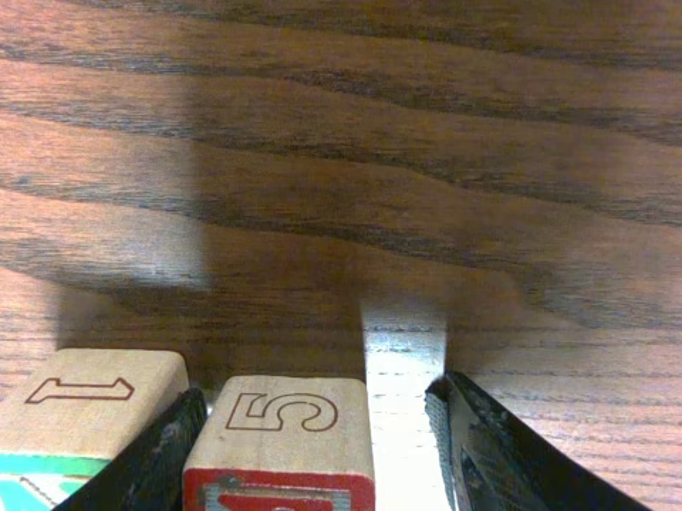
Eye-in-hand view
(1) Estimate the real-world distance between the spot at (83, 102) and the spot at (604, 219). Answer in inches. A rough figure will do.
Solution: The distance is about 4 in.
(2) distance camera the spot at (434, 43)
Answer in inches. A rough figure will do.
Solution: I'd say 3 in.
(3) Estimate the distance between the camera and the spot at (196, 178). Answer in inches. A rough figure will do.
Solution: Estimated at 3 in.
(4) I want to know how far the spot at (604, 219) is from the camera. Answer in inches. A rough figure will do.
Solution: 3 in from the camera.
